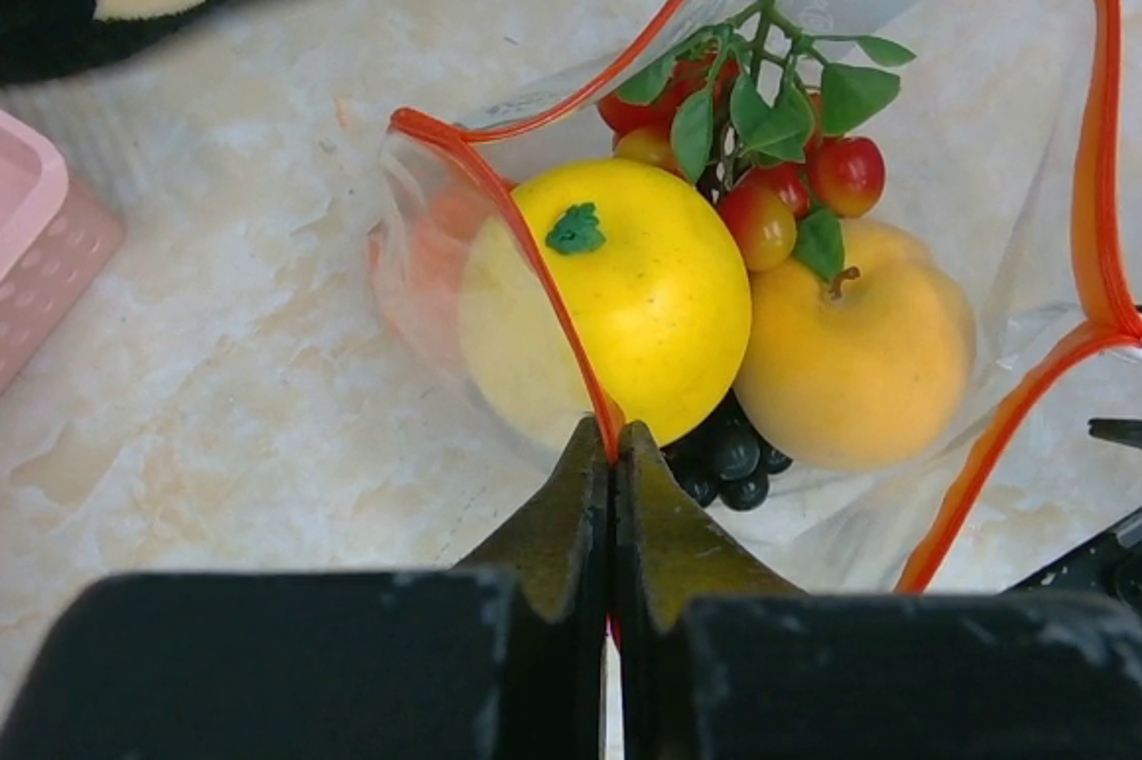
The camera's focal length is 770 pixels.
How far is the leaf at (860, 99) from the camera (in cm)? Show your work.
Actual size: about 1.5 cm
Edges: (860, 67), (860, 125)
Size in pixels = 125 - 67 = 58 px
Depth = focal length * actual size / size in pixels = 770 * 1.5 / 58 = 19.9 cm
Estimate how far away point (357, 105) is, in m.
0.37
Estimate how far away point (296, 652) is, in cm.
3.3
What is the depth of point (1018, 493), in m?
0.41
